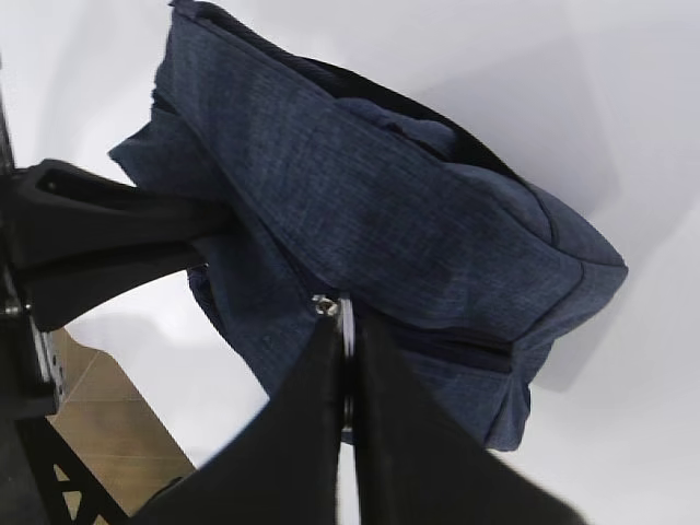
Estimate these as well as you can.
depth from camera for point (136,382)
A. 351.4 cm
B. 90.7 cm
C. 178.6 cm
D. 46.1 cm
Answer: D
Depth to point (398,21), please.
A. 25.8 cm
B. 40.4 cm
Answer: B
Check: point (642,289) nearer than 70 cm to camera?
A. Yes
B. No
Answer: A
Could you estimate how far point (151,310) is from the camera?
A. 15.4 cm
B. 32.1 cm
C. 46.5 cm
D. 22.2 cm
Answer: C
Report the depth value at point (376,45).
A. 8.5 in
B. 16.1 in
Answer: B
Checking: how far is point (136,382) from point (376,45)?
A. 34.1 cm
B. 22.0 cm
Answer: A
